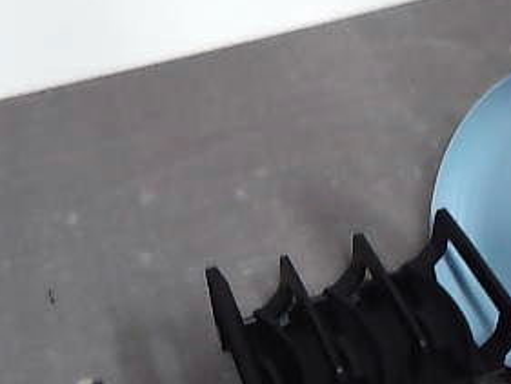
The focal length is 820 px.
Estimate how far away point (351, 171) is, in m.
0.716
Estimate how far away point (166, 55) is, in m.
0.855
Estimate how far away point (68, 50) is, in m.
0.817
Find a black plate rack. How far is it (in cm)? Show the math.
Position in the image: (362, 357)
Endpoints: (239, 373), (498, 280)
Size in pixels = √((498 − 239)² + (373 − 280)²) = 275 px
Physical size ≈ 17.4 cm
Distance = focal length × physical size / size in pixels = 820 × 17.4 / 275 = 51.9 cm
